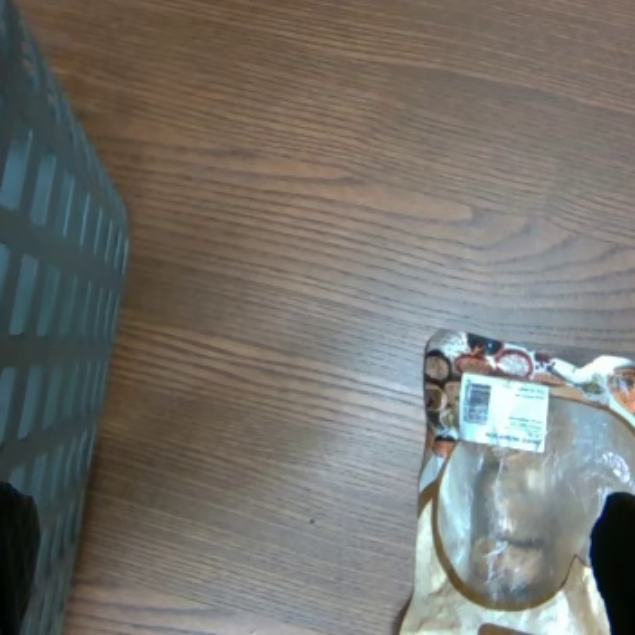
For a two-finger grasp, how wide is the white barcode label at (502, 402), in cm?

4.8

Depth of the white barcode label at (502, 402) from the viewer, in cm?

34.0

